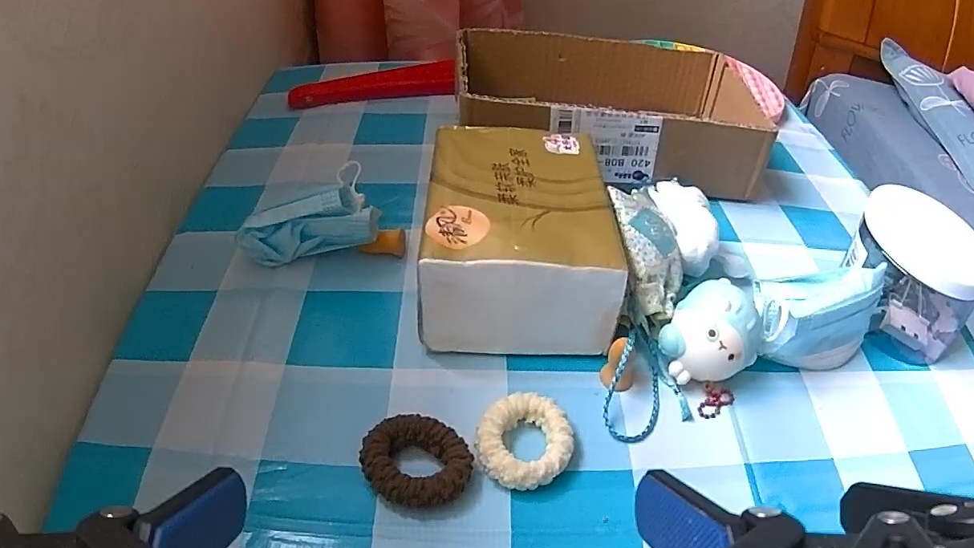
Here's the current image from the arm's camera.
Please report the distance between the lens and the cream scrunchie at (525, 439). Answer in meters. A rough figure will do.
Roughly 0.27 m.

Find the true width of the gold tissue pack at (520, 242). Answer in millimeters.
Roughly 95 mm.

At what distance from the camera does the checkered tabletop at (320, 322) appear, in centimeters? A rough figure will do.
Roughly 32 cm.

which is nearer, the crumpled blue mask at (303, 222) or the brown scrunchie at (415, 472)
The brown scrunchie.

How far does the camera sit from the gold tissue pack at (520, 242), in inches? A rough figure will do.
Roughly 11 in.

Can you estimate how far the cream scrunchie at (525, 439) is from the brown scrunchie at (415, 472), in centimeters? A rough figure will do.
Roughly 5 cm.

